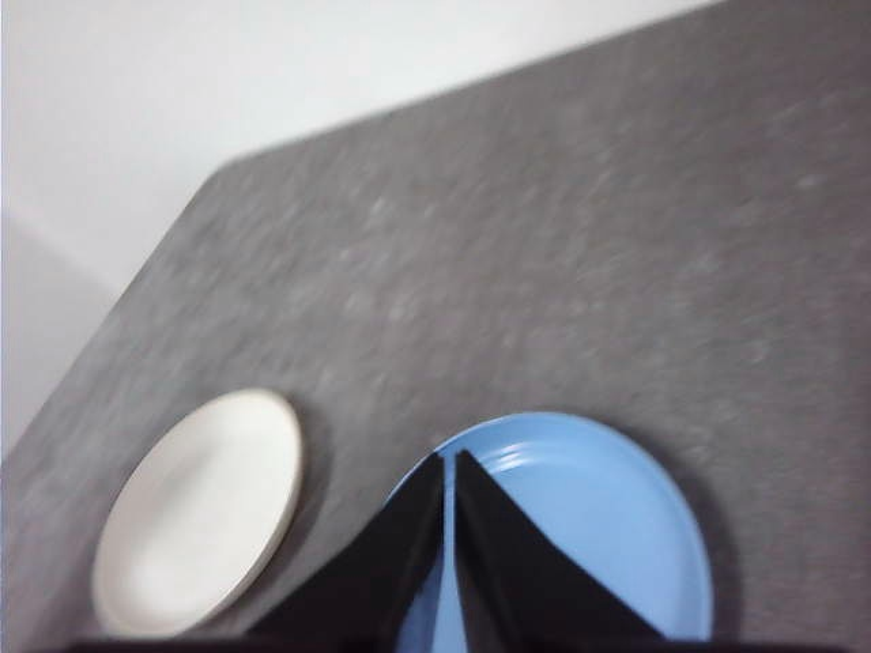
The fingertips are 0.229 meters off the table.
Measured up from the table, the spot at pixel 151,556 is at 0.000 meters.
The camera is 0.328 meters above the table.
